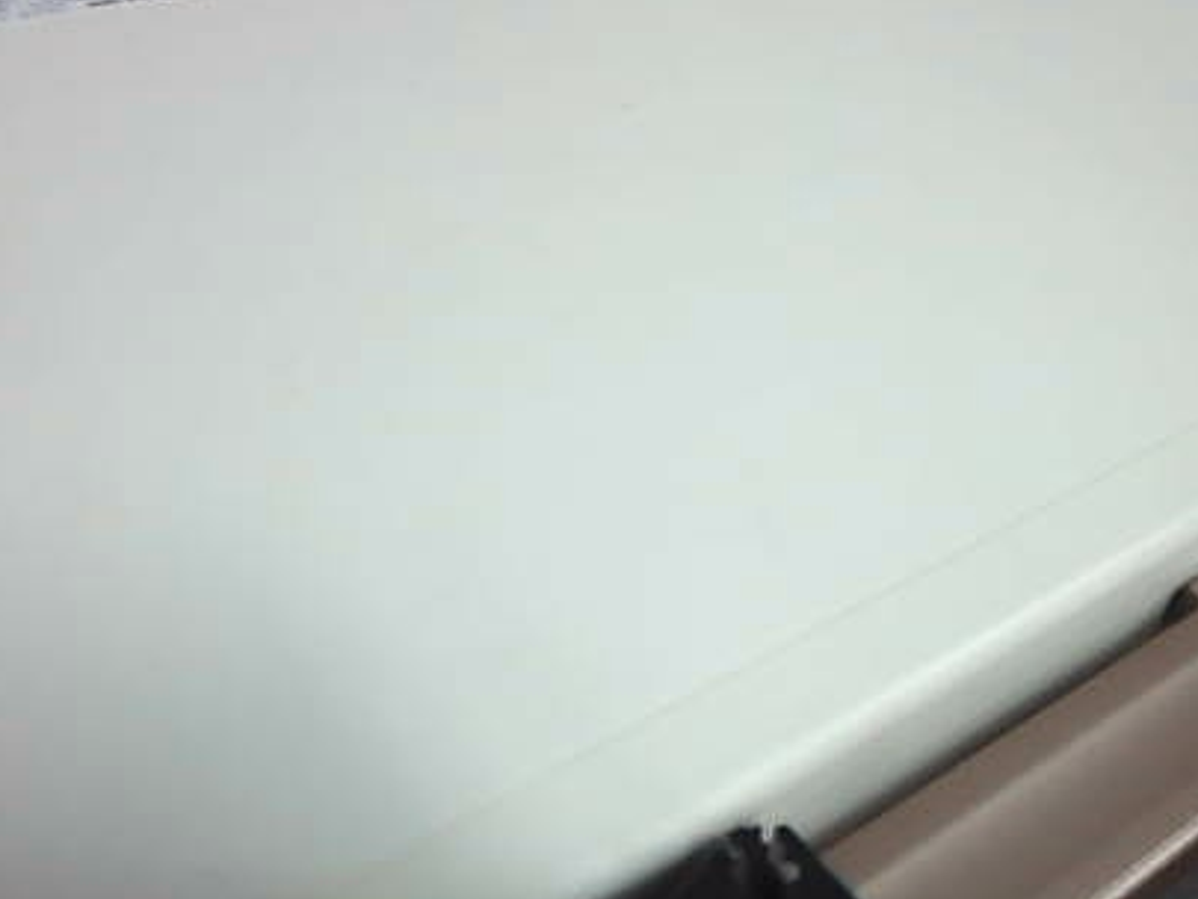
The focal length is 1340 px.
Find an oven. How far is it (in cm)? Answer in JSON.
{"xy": [536, 335], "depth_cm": 18.8}
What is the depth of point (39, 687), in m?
0.139
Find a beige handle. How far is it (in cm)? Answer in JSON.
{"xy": [1125, 782], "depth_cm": 16.3}
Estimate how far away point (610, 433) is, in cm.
17.5
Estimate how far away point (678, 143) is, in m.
0.229
